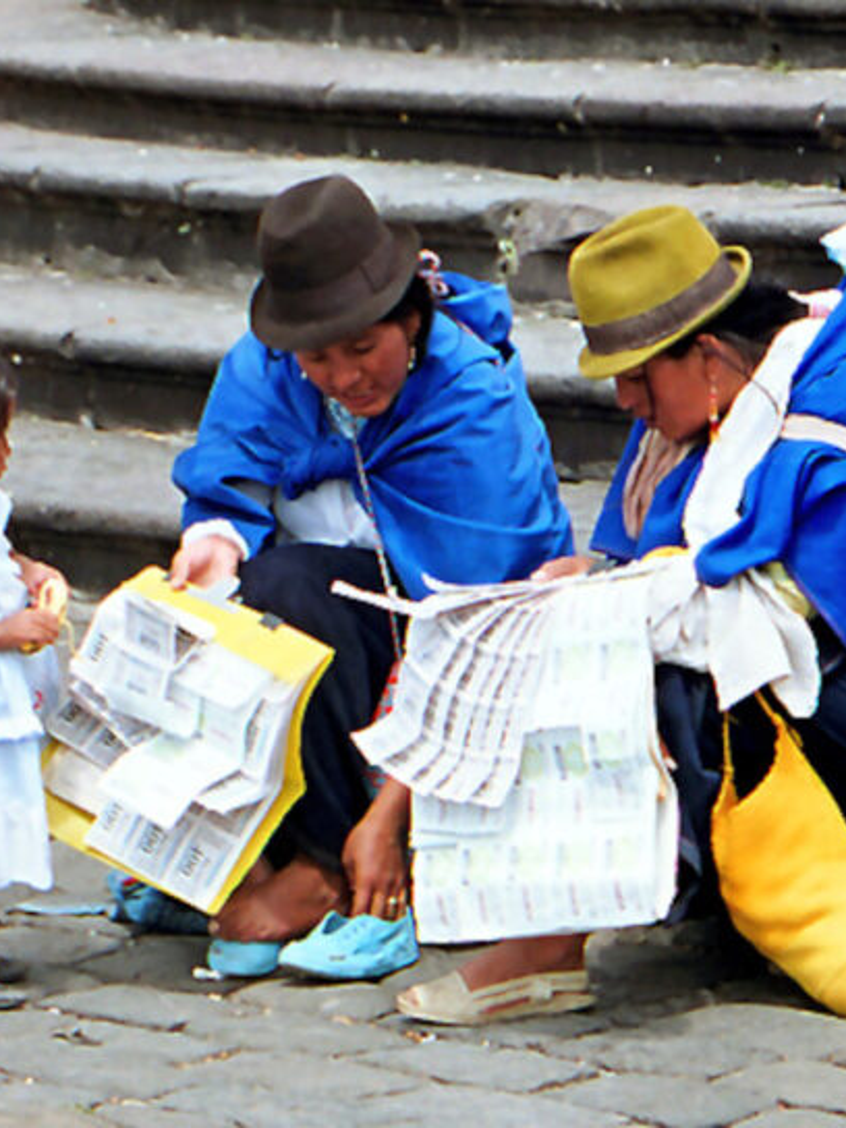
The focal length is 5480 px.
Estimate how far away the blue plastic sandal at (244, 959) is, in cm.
885.9
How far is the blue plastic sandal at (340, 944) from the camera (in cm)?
877.3
